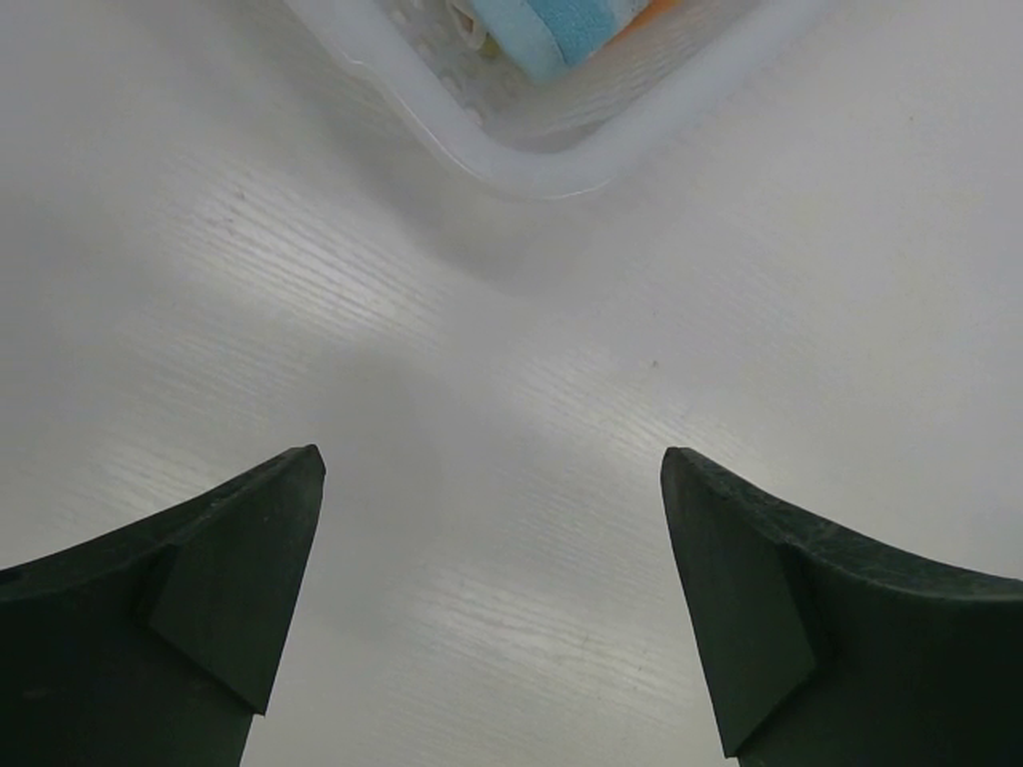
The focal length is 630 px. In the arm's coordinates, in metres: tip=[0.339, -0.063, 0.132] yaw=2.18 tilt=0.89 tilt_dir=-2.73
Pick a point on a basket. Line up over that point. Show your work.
Basket: at (520, 128)
Spot straight below the gripper: (436, 424)
Gap right in the picture ≈ 0.036 m
Gap up in the picture ≈ 0.126 m
Picture right, in the arm's axes = (cos(yaw), sin(yaw)) = (cos(2.18), sin(2.18)) = (-0.572, 0.820)
Picture up, in the arm's axes = (-sin(yaw), cos(yaw)) = (-0.820, -0.572)
Move = gap right × picture right + gap up × picture up = 0.036 × (-0.572, 0.820) + 0.126 × (-0.820, -0.572) = (-0.124, -0.043) m
New position = tip + move = (0.339, -0.063) + (-0.124, -0.043) = (0.215, -0.106) m
Distance to move = √((-0.124)² + (-0.043)²) = 0.131 m
Lined up before the move (within 0.02 m)? 0.131 ≥ 0.02, so no
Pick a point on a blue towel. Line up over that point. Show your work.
Blue towel: at (549, 35)
Spot straight below the gripper: (436, 424)
Gap right in the picture ≈ 0.031 m
Gap up in the picture ≈ 0.134 m
Picture right, in the arm's axes = (cos(yaw), sin(yaw)) = (cos(2.18), sin(2.18)) = (-0.572, 0.820)
Picture up, in the arm's axes = (-sin(yaw), cos(yaw)) = (-0.820, -0.572)
Move = gap right × picture right + gap up × picture up = 0.031 × (-0.572, 0.820) + 0.134 × (-0.820, -0.572) = (-0.128, -0.051) m
New position = tip + move = (0.339, -0.063) + (-0.128, -0.051) = (0.211, -0.114) m
Distance to move = √((-0.128)² + (-0.051)²) = 0.138 m
Lined up before the move (within 0.02 m)? 0.138 ≥ 0.02, so no
